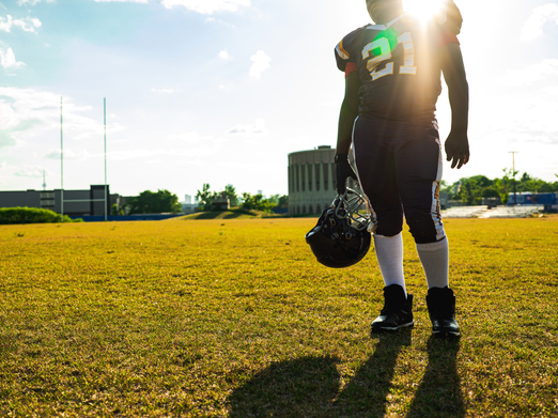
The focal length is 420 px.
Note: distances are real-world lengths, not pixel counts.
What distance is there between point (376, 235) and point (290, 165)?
73.6m

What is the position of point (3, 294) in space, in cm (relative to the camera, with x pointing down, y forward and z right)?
(75, 350, -241)

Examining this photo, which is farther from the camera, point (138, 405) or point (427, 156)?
point (427, 156)

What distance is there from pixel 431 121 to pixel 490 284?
194 cm

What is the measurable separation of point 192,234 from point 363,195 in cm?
919

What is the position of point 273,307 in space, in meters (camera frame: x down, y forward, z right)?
(0.71, 3.05, -0.05)

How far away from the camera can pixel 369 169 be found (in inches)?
106

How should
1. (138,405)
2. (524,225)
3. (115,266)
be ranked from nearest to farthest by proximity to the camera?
1. (138,405)
2. (115,266)
3. (524,225)

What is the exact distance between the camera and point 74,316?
276cm

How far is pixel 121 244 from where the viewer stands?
8304mm

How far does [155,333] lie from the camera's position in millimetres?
2385

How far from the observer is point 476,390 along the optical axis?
5.40 ft

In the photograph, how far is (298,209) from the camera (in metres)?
74.0

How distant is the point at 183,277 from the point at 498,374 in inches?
126

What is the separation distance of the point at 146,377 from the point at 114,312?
1309 mm

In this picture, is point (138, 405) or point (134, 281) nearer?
point (138, 405)

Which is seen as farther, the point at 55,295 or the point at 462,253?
the point at 462,253

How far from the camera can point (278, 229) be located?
14.4m

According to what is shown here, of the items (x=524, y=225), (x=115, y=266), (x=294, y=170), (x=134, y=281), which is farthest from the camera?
(x=294, y=170)

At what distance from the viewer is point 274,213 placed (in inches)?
2927

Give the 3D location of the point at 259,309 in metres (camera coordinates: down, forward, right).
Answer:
(0.72, 2.99, -0.15)

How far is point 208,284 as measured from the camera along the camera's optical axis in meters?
3.95

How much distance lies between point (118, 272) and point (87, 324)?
7.44ft
